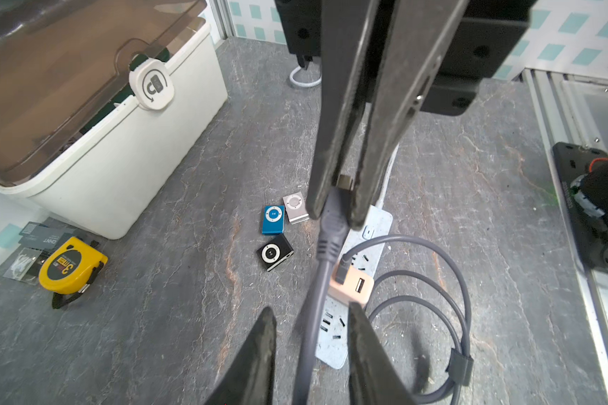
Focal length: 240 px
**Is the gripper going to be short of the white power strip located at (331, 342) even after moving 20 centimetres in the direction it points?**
no

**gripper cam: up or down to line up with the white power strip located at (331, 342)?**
down

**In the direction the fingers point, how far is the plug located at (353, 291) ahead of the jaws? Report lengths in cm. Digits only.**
8.9

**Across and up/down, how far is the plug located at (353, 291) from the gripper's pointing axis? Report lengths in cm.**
right by 4.1, then down by 8.8

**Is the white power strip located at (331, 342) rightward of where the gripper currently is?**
yes

